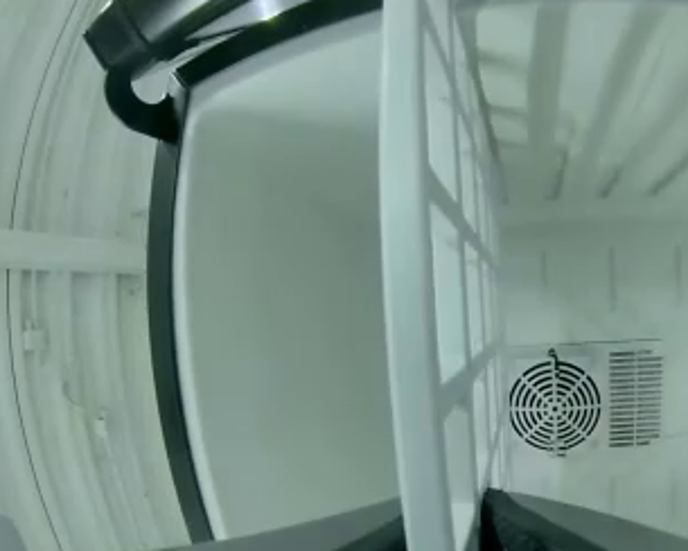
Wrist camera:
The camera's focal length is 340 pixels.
Operator: What's the distance to the spot at pixel x=325, y=71 from the camera position?
Robot: 4.9 inches.
Operator: Estimate the camera's range to the spot at pixel x=222, y=170.
Robot: 6.2 inches.
Operator: Tell me: the spot at pixel x=596, y=344 or the spot at pixel x=195, y=330, which is nearer the camera?
Robot: The spot at pixel x=195, y=330.
Operator: What's the length of the vector from the spot at pixel x=565, y=373 to the spot at pixel x=195, y=330?
Robot: 10.1 inches.
Operator: which one is more distant the spot at pixel x=565, y=373 or the spot at pixel x=199, y=123
Robot: The spot at pixel x=565, y=373.
Operator: At what distance from the camera does the spot at pixel x=330, y=89 appear?
Robot: 5.3 inches.
